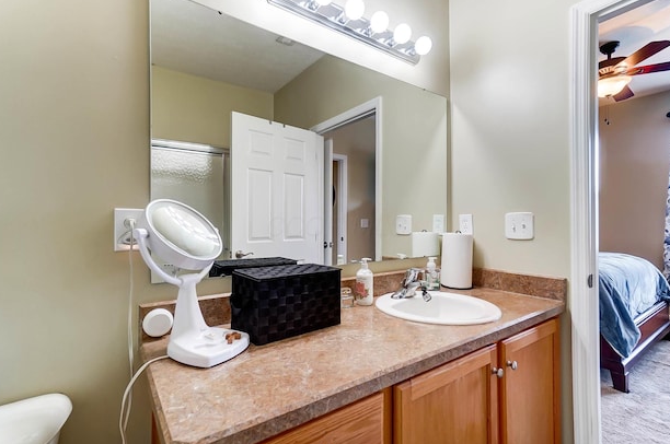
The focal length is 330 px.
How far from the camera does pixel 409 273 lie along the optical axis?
1.38 meters

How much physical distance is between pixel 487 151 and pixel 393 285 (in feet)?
2.55

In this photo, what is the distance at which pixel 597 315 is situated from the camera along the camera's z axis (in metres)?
1.23

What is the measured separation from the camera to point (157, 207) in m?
0.81

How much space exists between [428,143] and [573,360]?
113cm

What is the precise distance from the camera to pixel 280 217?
1197 millimetres

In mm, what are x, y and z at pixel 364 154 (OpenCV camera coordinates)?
(132, -306, 1488)

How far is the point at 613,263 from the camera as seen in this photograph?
8.34 ft

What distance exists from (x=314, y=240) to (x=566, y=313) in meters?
1.03

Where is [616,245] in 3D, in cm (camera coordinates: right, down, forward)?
(339, 29, 390)

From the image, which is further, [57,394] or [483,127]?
[483,127]

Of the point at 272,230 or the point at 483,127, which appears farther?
the point at 483,127

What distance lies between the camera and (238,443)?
51 cm

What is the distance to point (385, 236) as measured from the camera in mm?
1537

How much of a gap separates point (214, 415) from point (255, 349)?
10.3 inches

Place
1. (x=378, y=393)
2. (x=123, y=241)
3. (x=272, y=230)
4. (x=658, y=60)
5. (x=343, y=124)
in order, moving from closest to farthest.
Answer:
(x=378, y=393)
(x=123, y=241)
(x=272, y=230)
(x=343, y=124)
(x=658, y=60)

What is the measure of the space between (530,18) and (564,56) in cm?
26

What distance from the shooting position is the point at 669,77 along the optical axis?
3183mm

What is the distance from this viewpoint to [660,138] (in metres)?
3.59

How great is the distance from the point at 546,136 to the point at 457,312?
805 mm

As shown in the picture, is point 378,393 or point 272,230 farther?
point 272,230

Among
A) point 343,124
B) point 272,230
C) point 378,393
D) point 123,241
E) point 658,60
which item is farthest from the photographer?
point 658,60

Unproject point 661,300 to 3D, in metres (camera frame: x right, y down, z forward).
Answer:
(2.82, 0.68, 2.79)
